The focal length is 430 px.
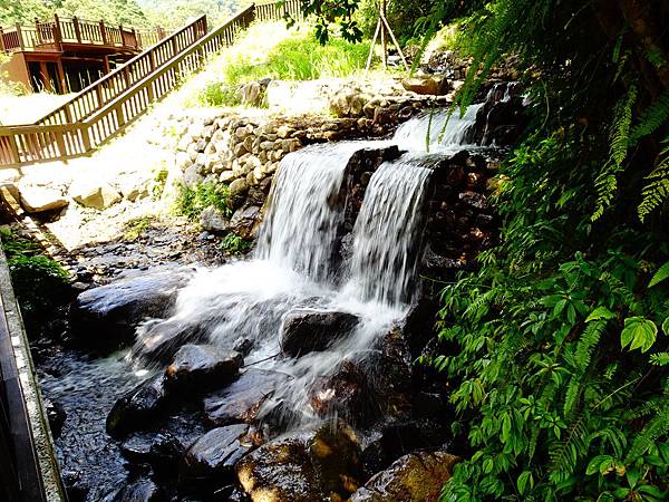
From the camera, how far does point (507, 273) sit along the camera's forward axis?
10.7 feet

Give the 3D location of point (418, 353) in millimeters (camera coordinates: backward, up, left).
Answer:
(-5062, -1207, -996)

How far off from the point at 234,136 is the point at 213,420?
7123 mm

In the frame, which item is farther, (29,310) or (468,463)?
(29,310)

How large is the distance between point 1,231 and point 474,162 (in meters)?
9.33

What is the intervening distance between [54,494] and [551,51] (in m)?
3.99

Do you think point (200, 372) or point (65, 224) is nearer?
point (200, 372)

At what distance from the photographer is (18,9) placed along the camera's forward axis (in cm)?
3238

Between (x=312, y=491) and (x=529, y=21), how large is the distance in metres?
3.37

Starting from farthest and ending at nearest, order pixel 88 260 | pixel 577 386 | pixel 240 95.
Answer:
pixel 240 95, pixel 88 260, pixel 577 386

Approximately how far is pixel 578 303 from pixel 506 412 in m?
0.68

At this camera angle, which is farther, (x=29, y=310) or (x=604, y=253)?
(x=29, y=310)

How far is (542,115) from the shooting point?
109 inches

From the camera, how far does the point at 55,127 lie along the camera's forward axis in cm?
1216

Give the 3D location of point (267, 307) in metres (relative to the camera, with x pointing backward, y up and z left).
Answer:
(-6.91, -0.91, 1.09)

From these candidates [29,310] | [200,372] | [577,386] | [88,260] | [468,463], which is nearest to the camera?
[577,386]

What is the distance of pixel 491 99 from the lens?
8.26m

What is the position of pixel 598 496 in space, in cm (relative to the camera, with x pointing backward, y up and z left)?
(-188, -108, -116)

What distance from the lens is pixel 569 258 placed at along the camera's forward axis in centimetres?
253

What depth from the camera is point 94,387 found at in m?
5.66

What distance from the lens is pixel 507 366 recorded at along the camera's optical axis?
2.48 meters

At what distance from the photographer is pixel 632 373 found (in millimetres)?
2037

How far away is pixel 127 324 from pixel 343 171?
14.2 feet
